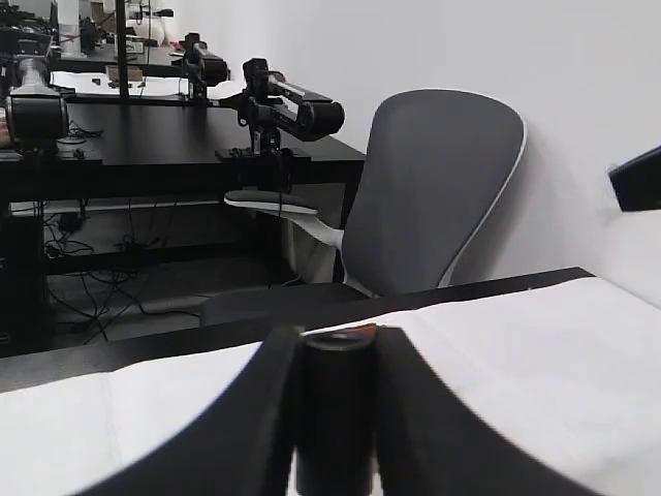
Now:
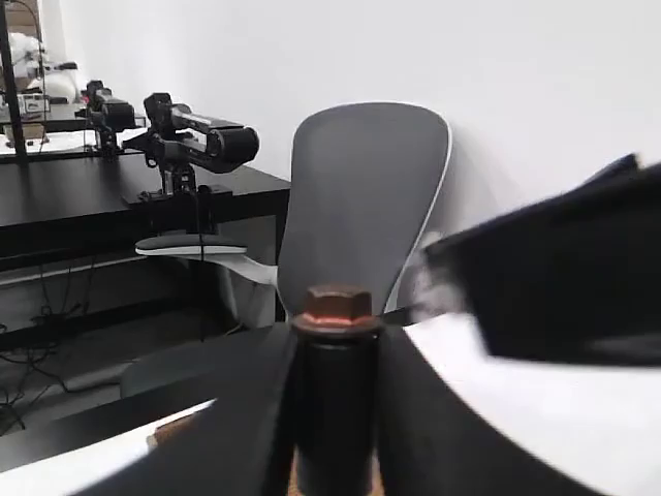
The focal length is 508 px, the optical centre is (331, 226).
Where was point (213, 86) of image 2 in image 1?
[302, 51]
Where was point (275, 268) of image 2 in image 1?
[341, 232]
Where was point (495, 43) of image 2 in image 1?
[582, 53]
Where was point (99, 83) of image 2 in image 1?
[196, 35]
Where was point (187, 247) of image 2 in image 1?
[268, 203]
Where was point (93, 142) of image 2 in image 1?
[186, 91]
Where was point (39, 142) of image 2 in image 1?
[137, 85]
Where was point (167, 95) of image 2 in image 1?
[265, 61]
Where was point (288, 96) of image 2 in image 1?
[374, 72]
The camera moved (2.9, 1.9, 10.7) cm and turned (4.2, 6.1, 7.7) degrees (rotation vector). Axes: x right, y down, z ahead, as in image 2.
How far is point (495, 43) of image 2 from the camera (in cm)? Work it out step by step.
In image 1: (582, 53)
Lens distortion: small
With the camera's turn undone = (582, 53) rotated by (-4.2, -6.1, -7.7) degrees = (492, 74)
Disparity in y = 74 − 43 = 31 px
Pixels from centre = 74 − 226 = -152 px
Depth = (focal length × move down − pixels from centre × move ahead) ÷ disparity = (508 × 1.9 − (-152) × 10.7) ÷ 31 = (965.2 − (-1626.4)) ÷ 31 = 2591.6 ÷ 31 = 83.6 cm
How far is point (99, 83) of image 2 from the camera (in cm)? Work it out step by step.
In image 1: (196, 35)
Lens distortion: small
With the camera's turn undone = (196, 35) rotated by (-4.2, -6.1, -7.7) degrees = (118, 94)
Disparity in x = 118 − 99 = 19 px
Pixels from centre = 118 − 331 = -213 px
Depth = (focal length × move right − pixels from centre × move ahead) ÷ disparity = (508 × 2.9 − (-213) × 10.7) ÷ 19 = (1473.2 − (-2279.1)) ÷ 19 = 3752.3 ÷ 19 = 197.5 cm
